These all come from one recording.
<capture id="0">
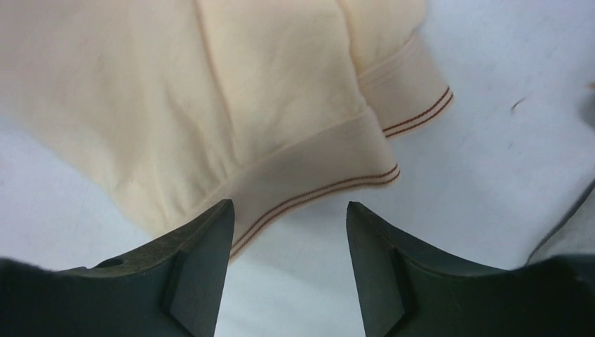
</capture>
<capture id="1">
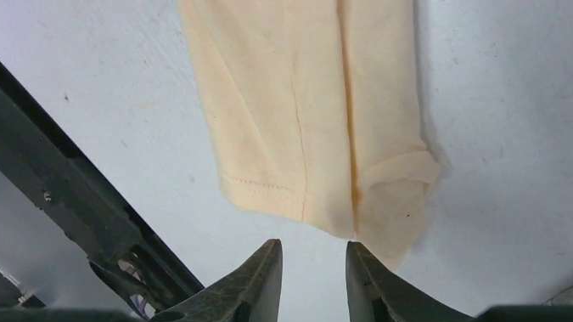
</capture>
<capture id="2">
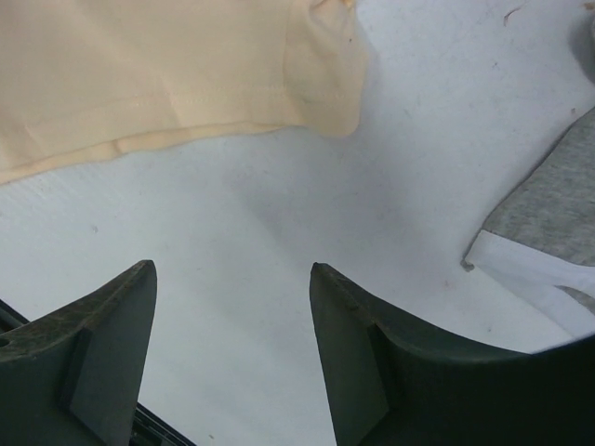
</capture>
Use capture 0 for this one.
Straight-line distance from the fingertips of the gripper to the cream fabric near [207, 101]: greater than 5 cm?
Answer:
Yes.
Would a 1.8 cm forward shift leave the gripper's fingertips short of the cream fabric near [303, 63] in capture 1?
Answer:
Yes.
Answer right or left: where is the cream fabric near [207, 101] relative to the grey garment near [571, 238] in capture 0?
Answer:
Left.
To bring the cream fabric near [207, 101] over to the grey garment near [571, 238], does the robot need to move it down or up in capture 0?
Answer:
Down.
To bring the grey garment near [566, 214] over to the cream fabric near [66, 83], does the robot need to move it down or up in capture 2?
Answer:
Up.
